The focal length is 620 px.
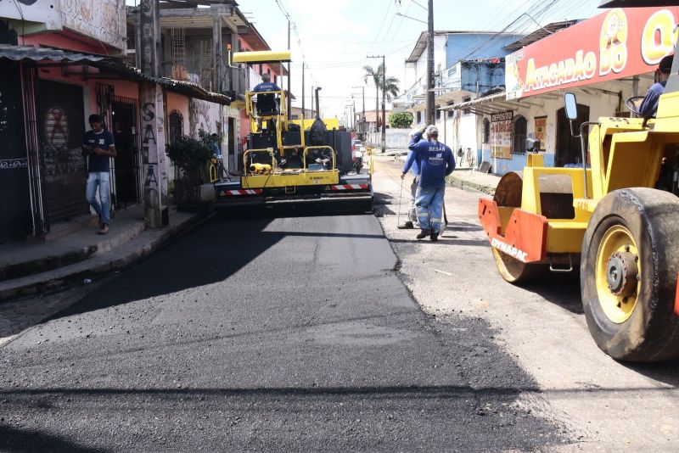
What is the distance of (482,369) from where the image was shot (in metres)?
4.21

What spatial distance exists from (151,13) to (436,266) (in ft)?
20.7

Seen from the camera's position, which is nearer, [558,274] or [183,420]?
[183,420]

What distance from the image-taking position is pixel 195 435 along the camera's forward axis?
333 centimetres

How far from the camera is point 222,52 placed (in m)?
26.4

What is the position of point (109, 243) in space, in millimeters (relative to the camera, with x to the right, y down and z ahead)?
(-3150, 238, 8484)

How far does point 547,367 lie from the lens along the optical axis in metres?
4.27

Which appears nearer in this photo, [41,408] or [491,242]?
[41,408]

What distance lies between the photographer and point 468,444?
322 centimetres

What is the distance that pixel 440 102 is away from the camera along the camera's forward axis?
1521 inches

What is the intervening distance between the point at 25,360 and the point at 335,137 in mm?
10559

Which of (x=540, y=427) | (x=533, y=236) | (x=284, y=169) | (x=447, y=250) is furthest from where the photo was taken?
(x=284, y=169)

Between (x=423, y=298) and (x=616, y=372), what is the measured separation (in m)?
2.29

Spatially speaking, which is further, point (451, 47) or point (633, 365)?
point (451, 47)

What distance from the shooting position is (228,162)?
26141 mm

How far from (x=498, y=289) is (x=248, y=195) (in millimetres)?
6864

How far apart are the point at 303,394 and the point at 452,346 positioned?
4.53 ft

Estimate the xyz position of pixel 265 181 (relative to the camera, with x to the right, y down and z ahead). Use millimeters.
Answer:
(-1486, -909, 12422)

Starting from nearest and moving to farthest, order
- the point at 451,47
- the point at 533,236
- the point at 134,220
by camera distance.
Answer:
the point at 533,236 → the point at 134,220 → the point at 451,47

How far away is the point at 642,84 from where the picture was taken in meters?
13.5

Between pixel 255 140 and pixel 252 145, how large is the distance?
0.13 meters

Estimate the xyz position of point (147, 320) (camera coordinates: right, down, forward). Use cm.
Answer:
(-169, 82, 545)

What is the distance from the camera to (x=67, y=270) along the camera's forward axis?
7277mm
